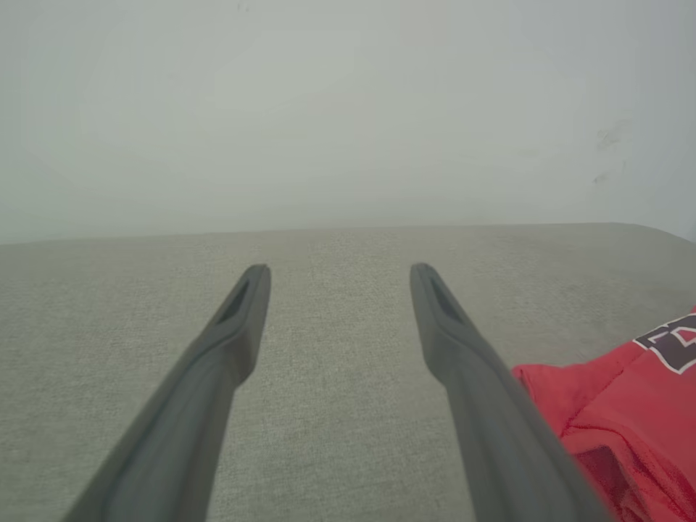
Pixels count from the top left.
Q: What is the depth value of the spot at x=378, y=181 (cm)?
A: 65.1
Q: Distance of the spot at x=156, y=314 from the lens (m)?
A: 0.291
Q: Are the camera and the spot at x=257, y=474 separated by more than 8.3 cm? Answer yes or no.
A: Yes
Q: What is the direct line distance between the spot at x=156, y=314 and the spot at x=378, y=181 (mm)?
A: 460
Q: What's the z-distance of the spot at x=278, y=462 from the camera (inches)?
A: 7.8
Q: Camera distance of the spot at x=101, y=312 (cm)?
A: 29.0
